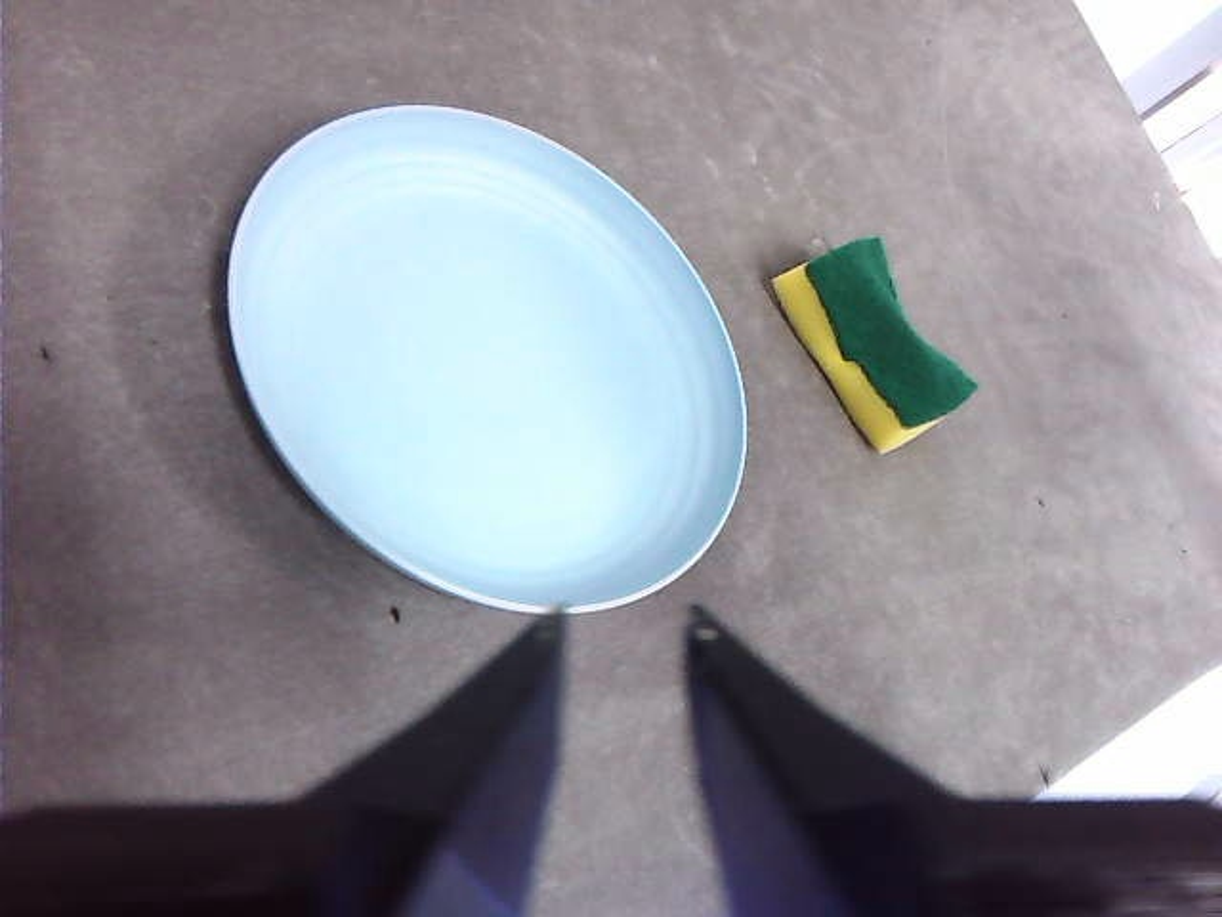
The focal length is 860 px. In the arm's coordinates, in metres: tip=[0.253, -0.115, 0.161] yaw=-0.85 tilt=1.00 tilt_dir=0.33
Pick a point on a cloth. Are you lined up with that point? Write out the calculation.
Cloth: at (877, 342)
Spot straight below the gripper: (351, 794)
Offset right in the picture ~ 0.220 m
Offset up in the picture ~ 0.226 m
Picture right, in the arm's axes = (cos(yaw), sin(yaw)) = (cos(-0.85), sin(-0.85)) = (0.660, -0.751)
Picture up, in the arm's axes = (-sin(yaw), cos(yaw)) = (0.751, 0.660)
Move = offset right * picture right + offset up * picture up = 0.220 * (0.660, -0.751) + 0.226 * (0.751, 0.660) = (0.315, -0.016) m
New position = tip + move = (0.253, -0.115) + (0.315, -0.016) = (0.568, -0.131) m
Length of the move = sqrt(0.315**2 + (-0.016)**2) = 0.315 m
Lined up (within 0.02 m)? 0.315 >= 0.02, so no
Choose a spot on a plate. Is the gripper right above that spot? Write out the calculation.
Plate: at (480, 352)
Spot straight below the gripper: (351, 794)
Offset right in the picture ~ 0.021 m
Offset up in the picture ~ 0.159 m
Picture right, in the arm's axes = (cos(yaw), sin(yaw)) = (cos(-0.85), sin(-0.85)) = (0.660, -0.751)
Picture up, in the arm's axes = (-sin(yaw), cos(yaw)) = (0.751, 0.660)
Move = offset right * picture right + offset up * picture up = 0.021 * (0.660, -0.751) + 0.159 * (0.751, 0.660) = (0.133, 0.089) m
New position = tip + move = (0.253, -0.115) + (0.133, 0.089) = (0.386, -0.026) m
Length of the move = sqrt(0.133**2 + 0.089**2) = 0.160 m
Lined up (within 0.02 m)? 0.160 >= 0.02, so no
